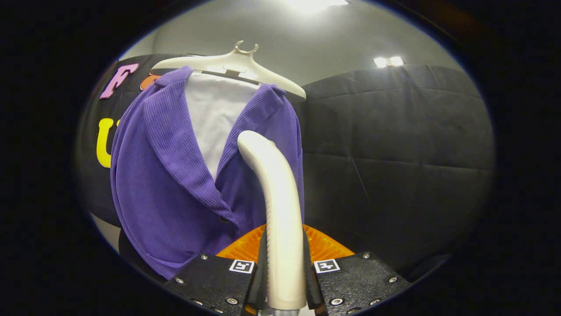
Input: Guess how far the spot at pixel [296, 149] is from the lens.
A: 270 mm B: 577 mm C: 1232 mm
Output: A
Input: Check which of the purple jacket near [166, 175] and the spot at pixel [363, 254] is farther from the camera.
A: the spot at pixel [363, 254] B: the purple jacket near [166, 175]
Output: B
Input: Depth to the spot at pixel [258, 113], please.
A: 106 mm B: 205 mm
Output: B
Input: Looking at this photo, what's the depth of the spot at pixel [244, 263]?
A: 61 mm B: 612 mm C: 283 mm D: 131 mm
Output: A
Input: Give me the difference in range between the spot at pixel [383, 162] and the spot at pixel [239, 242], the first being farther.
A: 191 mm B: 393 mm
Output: B
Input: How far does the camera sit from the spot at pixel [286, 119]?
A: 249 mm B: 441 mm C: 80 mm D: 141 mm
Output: A
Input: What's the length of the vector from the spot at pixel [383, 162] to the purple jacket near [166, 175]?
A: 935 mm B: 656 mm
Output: B
